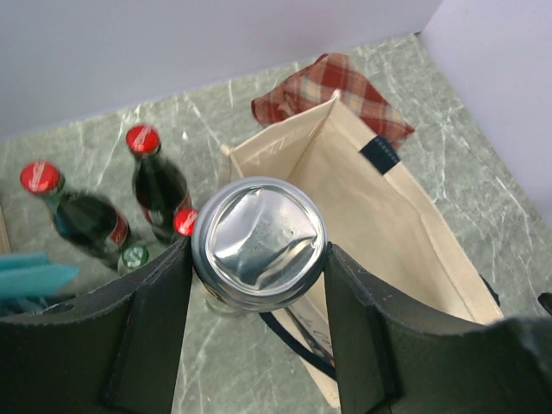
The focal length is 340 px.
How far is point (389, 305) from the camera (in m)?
0.08
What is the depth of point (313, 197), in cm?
52.4
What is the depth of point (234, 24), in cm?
55.1
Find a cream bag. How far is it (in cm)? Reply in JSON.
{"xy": [379, 224], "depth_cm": 43.0}
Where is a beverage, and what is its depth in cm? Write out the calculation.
Location: (259, 237)
Edge pixels: (194, 261), (325, 228)
Apparent span = sqrt((325 - 194)^2 + (261 - 228)^2) = 135 px
Real span ≈ 5.4 cm
Depth = focal length * real span / apparent span = 340 * 5.4 / 135 = 13.6 cm
